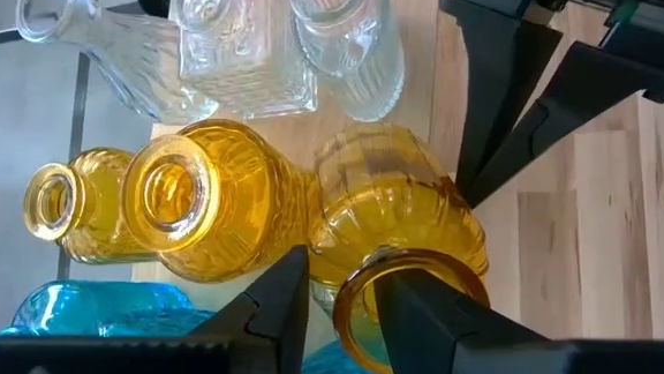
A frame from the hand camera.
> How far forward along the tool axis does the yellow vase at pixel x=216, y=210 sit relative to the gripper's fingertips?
About 2.9 cm.
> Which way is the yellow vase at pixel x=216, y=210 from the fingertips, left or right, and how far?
Should be 4.5 cm left.
